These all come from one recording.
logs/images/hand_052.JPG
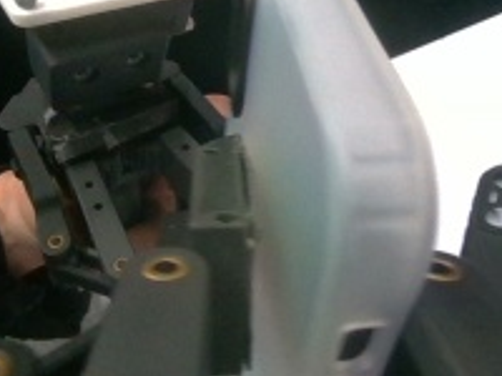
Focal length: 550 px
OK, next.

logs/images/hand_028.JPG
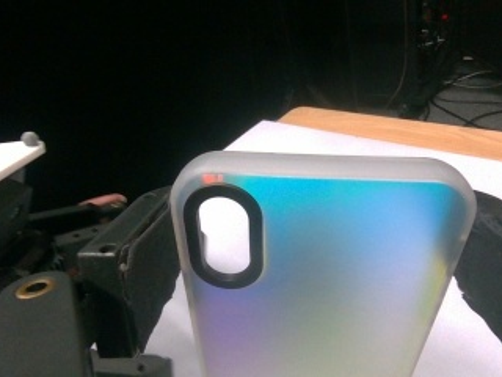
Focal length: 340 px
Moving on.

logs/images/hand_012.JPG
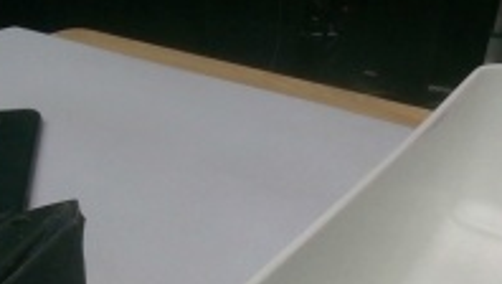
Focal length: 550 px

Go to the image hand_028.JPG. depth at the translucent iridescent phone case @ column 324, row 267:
8 cm.
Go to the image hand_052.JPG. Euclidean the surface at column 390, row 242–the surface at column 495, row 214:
31 cm.
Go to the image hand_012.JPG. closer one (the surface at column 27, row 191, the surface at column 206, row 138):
The surface at column 27, row 191.
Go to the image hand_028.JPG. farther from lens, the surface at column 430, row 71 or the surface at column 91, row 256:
The surface at column 430, row 71.
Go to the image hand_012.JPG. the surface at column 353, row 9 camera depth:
210 cm.
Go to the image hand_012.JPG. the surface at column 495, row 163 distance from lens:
33 cm.
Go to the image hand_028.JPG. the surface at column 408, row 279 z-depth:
8 cm.
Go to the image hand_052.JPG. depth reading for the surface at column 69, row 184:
19 cm.
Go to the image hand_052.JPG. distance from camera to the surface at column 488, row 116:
43 cm.
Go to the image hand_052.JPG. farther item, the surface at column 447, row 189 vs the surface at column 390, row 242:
The surface at column 447, row 189.
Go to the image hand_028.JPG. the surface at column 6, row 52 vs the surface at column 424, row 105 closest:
The surface at column 6, row 52.
